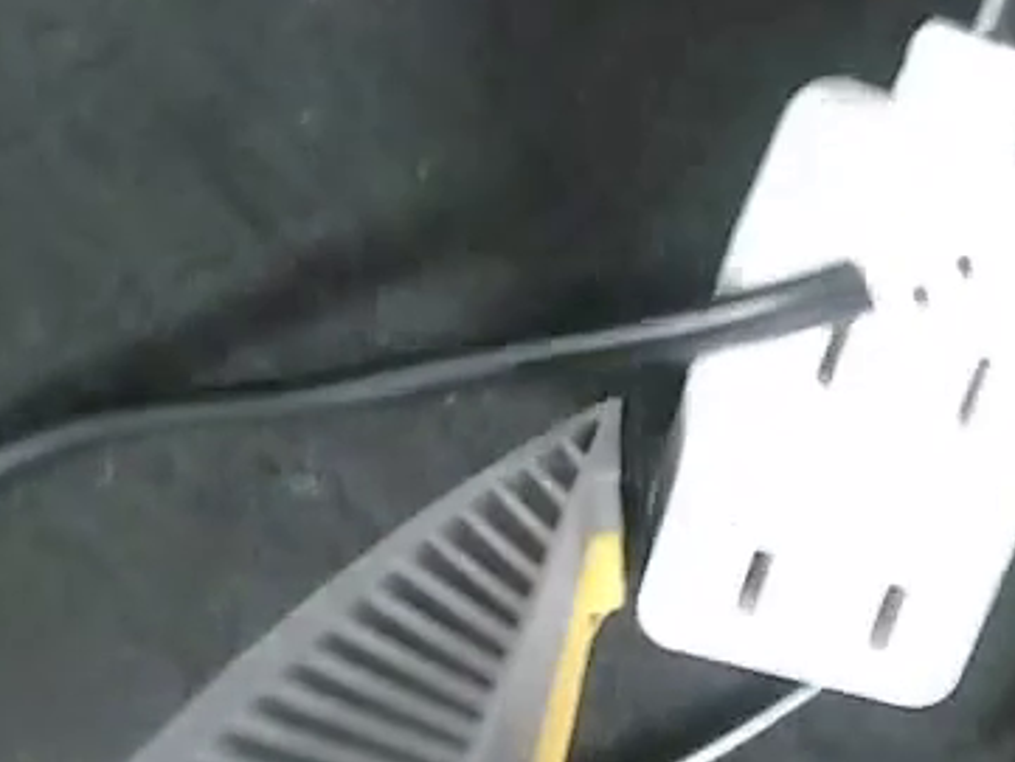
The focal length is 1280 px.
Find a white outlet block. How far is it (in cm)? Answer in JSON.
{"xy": [864, 465], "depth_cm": 10.4}
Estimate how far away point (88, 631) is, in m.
0.135
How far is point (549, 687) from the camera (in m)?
0.099
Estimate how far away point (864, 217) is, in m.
0.096
